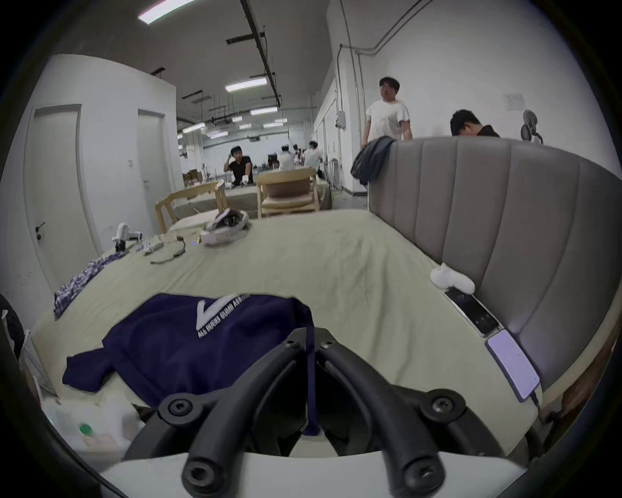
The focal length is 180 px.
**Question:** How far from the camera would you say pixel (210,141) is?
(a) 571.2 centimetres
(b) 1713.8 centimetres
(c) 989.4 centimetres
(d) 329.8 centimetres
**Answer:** (a)

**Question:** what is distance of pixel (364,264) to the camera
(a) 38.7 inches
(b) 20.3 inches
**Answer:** (b)

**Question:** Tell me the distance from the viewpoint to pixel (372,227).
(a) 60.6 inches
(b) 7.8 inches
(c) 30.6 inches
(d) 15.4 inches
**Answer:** (c)

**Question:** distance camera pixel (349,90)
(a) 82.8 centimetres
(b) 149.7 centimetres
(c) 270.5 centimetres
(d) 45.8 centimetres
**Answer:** (c)

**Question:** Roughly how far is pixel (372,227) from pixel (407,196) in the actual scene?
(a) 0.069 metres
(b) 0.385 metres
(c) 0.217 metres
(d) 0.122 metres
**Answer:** (c)

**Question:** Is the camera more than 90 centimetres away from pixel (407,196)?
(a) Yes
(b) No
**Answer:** (b)

